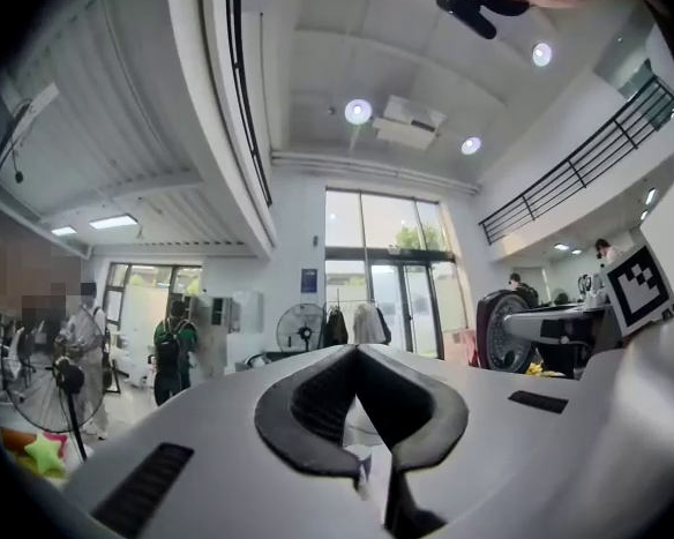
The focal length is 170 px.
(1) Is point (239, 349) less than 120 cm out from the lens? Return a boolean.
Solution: false
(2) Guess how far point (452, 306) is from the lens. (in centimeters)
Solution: 370 cm
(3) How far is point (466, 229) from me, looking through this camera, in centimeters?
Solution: 411 cm
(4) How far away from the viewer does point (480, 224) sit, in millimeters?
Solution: 4173 mm
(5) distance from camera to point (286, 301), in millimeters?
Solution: 3012 mm
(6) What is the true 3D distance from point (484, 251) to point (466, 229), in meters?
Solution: 0.81 m
